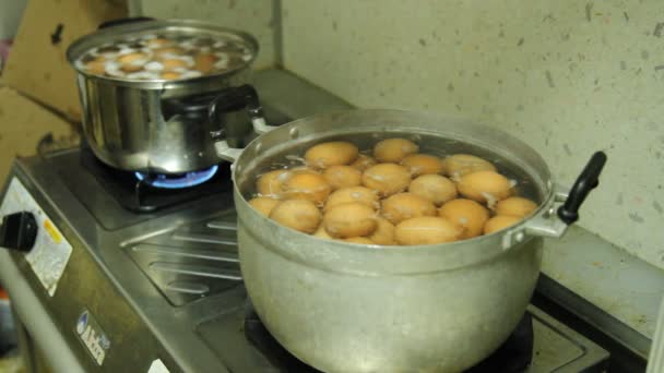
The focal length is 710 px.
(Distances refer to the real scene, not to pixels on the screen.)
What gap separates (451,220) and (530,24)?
47cm

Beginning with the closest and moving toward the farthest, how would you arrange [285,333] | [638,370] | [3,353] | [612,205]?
[285,333] < [638,370] < [612,205] < [3,353]

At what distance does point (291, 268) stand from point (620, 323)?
1.54 feet

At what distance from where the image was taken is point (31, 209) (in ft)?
4.01

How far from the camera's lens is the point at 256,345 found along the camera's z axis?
0.86 meters

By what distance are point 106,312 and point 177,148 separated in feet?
0.95

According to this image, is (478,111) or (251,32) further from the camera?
(251,32)

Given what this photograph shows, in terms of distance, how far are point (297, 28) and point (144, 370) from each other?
3.11 ft

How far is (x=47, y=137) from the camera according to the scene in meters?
1.92

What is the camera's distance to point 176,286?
0.99 meters

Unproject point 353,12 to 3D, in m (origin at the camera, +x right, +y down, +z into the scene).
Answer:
(0.04, -0.35, 1.42)

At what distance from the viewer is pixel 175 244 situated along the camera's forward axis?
1.09 metres

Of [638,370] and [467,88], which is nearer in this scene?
[638,370]

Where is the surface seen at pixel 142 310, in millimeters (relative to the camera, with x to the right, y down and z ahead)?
(-247, 161, 926)

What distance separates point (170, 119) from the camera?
110 centimetres

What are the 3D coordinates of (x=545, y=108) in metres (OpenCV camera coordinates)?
(0.32, -0.12, 1.08)

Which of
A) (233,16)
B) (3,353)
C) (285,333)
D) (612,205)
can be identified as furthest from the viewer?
(3,353)

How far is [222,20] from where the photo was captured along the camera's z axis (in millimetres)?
1634

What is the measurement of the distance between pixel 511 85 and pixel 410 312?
1.92 feet

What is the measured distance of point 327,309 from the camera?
677 mm

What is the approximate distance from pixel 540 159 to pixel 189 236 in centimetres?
58

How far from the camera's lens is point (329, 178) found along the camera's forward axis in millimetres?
823

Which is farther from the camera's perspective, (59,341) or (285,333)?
(59,341)
